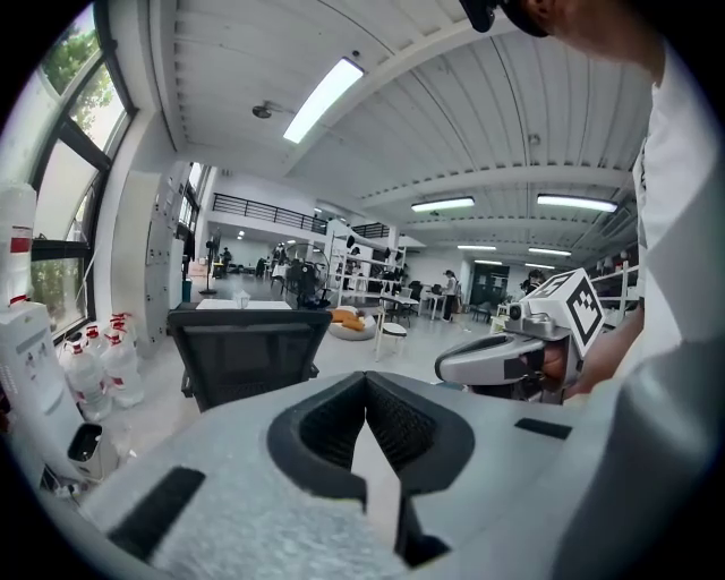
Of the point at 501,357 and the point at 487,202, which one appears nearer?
the point at 501,357

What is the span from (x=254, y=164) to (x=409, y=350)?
4.182 meters

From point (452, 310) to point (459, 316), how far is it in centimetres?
30.0

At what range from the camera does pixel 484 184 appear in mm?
1976

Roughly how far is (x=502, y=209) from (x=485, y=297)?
310.9cm

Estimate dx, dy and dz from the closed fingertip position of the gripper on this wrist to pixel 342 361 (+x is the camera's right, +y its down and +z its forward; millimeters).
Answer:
(-239, 862, 1968)

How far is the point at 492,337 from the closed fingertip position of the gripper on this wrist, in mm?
169

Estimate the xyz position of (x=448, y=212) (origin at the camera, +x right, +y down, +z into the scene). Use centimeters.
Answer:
(209.1, -186.9, 365.1)

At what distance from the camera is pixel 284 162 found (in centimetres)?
242.0

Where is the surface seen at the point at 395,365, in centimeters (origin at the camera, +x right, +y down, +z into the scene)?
(46.9, 100.9, 215.9)

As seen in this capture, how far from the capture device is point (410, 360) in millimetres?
2327

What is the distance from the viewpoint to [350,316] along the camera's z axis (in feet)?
10.029

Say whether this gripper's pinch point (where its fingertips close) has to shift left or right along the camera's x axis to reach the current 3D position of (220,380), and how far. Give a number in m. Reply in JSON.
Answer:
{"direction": "left", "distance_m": 0.489}

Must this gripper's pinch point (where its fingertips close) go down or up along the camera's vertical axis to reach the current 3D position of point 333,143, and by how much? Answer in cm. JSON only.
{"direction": "up", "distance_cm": 212.3}

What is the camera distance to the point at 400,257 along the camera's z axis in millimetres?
4482

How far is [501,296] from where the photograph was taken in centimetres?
468.8

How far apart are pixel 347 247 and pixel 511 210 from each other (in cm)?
352.3

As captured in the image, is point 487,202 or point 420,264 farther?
point 420,264

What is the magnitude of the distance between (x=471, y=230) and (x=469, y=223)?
43.9 cm

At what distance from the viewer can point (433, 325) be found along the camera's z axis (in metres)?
4.314

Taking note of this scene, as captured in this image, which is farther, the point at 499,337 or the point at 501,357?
the point at 499,337

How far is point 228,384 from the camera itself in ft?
1.545

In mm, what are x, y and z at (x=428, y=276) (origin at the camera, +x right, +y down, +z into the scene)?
(2136, -413, 5169)

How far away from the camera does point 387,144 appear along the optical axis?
186.6 cm

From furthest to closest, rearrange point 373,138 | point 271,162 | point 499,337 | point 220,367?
point 271,162 → point 373,138 → point 220,367 → point 499,337

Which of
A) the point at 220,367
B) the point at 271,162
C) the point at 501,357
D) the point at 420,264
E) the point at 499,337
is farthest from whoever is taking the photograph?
the point at 420,264

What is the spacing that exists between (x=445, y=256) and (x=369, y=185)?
124.54 inches
